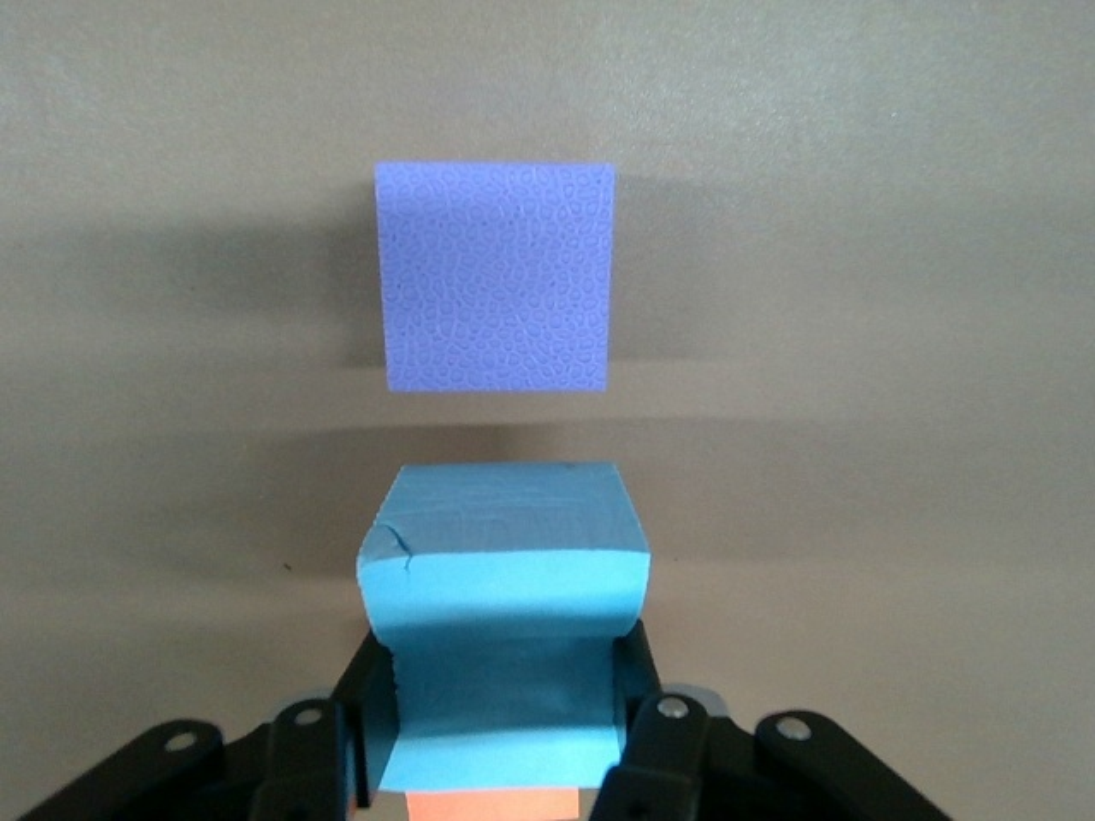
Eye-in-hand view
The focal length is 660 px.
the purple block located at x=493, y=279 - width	5.8 cm
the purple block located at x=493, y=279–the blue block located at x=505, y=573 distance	7.2 cm
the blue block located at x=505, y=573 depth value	13.5 cm
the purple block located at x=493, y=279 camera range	16.5 cm
